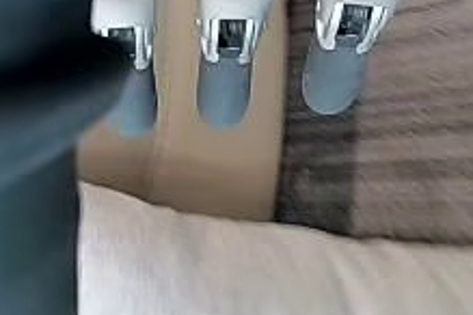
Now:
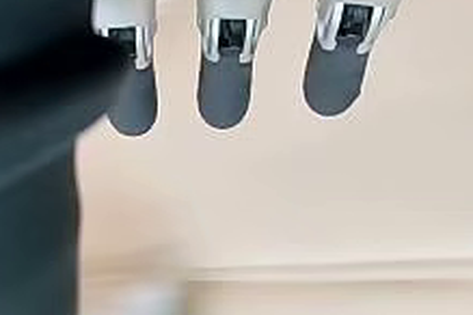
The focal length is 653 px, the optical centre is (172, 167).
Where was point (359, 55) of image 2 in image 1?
on the gripper
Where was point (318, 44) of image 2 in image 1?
on the gripper
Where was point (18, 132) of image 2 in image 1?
on the gripper
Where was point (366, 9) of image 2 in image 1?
on the gripper
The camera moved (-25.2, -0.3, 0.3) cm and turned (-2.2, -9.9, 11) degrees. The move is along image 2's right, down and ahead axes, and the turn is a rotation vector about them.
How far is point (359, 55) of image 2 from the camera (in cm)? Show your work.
In image 1: it moves with the camera, so can't triangulate
Estimated depth: about 15.7 cm
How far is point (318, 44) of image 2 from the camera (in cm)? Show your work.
In image 1: it moves with the camera, so can't triangulate
Estimated depth: about 15.7 cm
